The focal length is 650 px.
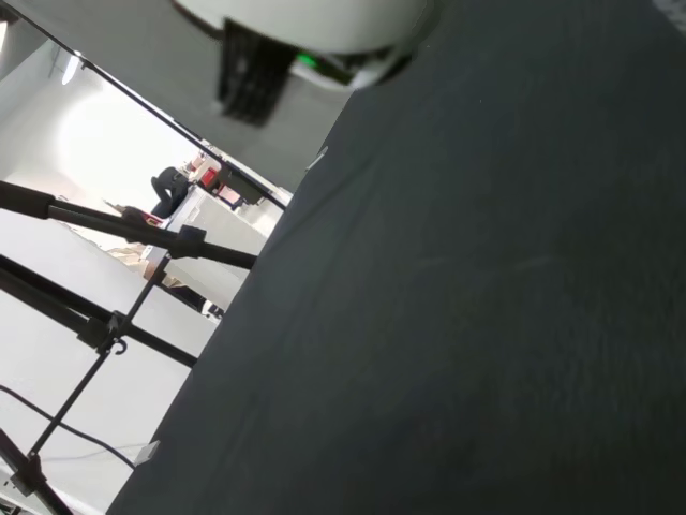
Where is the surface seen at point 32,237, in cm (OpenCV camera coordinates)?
(-118.6, -7.9, 250.3)

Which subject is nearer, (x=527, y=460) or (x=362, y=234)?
(x=527, y=460)

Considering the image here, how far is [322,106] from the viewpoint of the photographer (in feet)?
6.99

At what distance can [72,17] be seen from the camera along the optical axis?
86.03 inches

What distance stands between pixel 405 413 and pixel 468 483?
0.06 metres

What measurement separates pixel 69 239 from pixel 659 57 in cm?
261.4

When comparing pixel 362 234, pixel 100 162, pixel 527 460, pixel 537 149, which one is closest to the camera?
pixel 527 460

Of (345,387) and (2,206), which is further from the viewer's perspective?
(2,206)

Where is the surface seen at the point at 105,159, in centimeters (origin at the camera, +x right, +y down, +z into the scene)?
(-302.9, -125.2, 830.9)

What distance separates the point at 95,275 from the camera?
2576 millimetres

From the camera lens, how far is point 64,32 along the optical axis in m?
2.28

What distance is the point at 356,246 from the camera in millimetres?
471

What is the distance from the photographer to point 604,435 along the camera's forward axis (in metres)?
0.18

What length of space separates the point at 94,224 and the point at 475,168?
555 millimetres

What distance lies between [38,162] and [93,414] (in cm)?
669.2

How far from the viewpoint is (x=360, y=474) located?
268 millimetres

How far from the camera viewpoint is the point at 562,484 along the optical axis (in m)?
0.18

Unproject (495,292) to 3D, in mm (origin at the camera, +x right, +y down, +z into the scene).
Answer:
(61, 14, 267)

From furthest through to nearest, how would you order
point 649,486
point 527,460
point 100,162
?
point 100,162 > point 527,460 > point 649,486

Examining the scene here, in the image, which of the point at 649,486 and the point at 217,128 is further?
the point at 217,128

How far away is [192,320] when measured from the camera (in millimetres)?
2747

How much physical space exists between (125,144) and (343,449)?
8.71 m

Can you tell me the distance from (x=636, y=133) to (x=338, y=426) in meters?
0.18
